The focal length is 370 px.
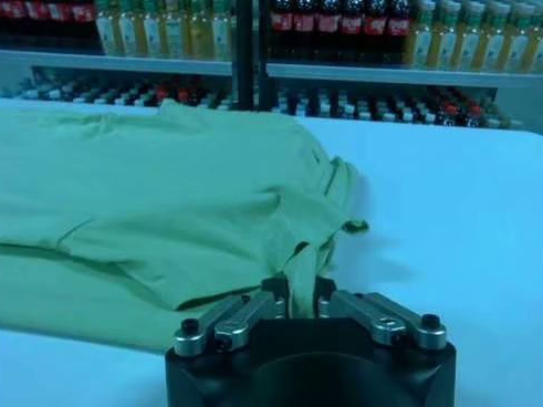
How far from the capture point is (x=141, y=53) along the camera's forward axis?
1.39 m

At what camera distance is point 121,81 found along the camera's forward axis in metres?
1.43

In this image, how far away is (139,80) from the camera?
56.05 inches

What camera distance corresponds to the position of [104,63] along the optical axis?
4.474 ft

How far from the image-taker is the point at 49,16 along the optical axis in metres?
1.38

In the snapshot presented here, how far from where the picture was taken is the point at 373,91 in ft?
4.45

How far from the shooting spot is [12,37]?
4.704ft
